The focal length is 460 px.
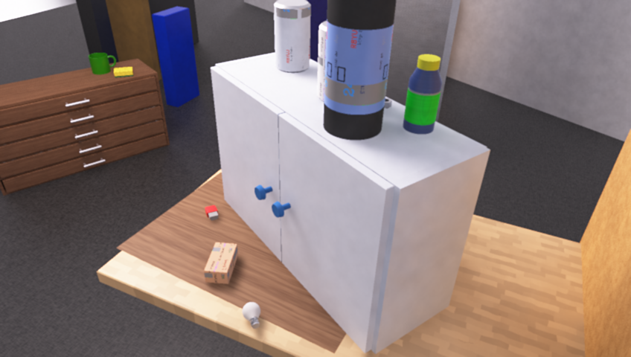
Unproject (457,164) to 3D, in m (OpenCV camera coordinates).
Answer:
(0.187, -0.018, 0.607)

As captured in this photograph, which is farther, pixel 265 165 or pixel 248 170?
pixel 248 170

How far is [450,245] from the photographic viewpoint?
70.7 centimetres

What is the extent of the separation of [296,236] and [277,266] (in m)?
0.116

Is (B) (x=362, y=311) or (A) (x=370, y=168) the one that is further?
(B) (x=362, y=311)

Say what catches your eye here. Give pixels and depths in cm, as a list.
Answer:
- can [292,35]: 82.9 cm
- plug [211,212]: 100.5 cm
- bulb [251,314]: 76.0 cm
- box [221,263]: 84.9 cm

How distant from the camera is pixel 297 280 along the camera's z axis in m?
0.860

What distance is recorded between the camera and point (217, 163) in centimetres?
246.1

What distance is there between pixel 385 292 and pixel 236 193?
0.441 metres

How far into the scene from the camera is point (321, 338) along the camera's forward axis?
752 mm

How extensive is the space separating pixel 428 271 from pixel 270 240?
332mm

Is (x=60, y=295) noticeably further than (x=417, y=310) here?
Yes

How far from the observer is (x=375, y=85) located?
2.024 ft

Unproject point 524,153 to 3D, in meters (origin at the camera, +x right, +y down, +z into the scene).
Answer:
(1.195, -0.142, 2.625)

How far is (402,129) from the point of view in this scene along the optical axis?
688 millimetres

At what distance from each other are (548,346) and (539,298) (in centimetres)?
10.7

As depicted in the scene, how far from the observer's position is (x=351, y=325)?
2.412ft

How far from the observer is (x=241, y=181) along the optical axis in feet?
3.076
